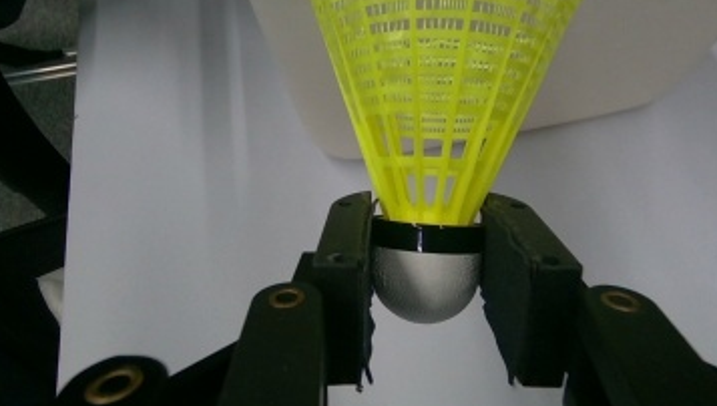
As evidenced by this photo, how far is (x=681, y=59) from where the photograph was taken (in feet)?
0.744

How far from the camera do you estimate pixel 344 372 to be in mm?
75

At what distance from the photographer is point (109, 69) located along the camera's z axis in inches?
12.92

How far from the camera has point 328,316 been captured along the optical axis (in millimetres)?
73

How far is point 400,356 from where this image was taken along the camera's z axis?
0.786 feet

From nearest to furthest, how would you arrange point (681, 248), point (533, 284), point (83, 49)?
point (533, 284), point (681, 248), point (83, 49)

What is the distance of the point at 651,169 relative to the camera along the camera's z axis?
270 millimetres

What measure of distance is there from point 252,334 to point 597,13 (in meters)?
0.189

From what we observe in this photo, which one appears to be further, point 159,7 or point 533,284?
point 159,7

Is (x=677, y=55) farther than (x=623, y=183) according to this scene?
No

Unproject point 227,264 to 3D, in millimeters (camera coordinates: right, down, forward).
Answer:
(-78, 37, 268)

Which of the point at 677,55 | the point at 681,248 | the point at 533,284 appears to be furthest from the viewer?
the point at 681,248

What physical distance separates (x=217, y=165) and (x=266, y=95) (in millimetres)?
61

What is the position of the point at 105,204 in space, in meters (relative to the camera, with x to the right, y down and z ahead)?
(-0.162, 0.001, 0.288)

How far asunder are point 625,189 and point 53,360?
399 mm

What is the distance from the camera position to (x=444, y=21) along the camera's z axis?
7.7cm

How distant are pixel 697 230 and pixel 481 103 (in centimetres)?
25.4

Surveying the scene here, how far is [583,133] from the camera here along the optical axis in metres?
0.283

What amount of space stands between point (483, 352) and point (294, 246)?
125mm

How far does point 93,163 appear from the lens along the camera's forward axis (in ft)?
0.984

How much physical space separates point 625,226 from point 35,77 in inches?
53.51

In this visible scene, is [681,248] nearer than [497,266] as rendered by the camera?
No

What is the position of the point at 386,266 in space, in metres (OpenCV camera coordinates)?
(0.006, 0.013, 0.089)
